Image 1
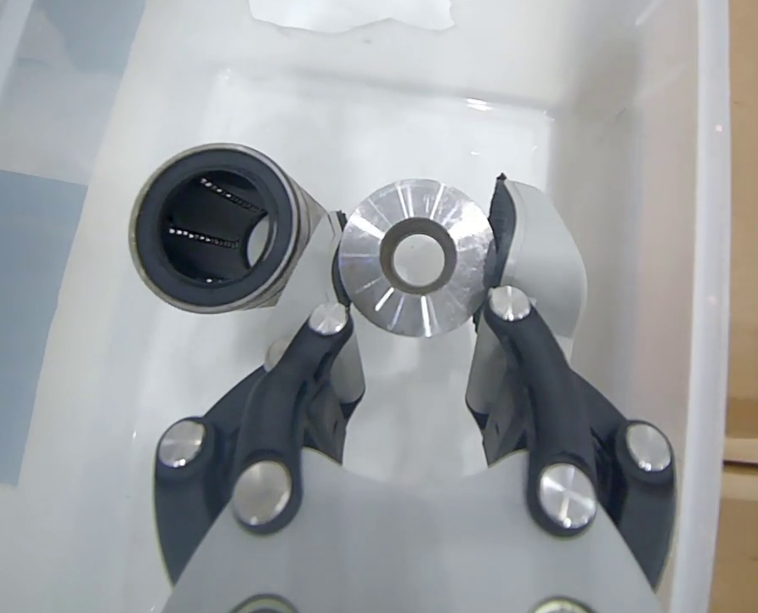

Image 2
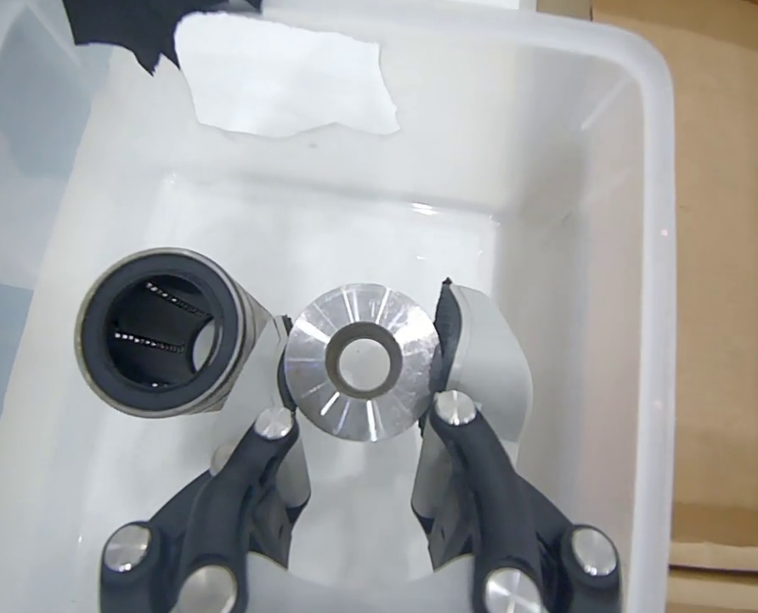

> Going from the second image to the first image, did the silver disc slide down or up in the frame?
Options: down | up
up
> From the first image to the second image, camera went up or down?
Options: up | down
up
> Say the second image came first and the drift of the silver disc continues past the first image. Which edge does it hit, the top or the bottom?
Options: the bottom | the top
the top
